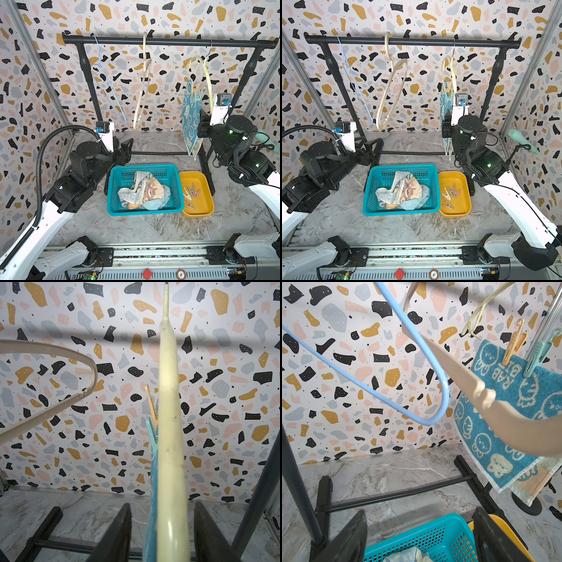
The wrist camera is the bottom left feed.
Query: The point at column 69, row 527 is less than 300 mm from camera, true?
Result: No
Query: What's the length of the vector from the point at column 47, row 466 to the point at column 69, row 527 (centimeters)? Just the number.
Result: 26.2
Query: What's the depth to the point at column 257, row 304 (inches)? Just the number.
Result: 14.1
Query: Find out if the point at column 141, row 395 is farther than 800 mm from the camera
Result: No
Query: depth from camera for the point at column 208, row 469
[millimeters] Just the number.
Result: 579
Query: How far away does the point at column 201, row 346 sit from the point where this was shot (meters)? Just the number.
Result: 0.420
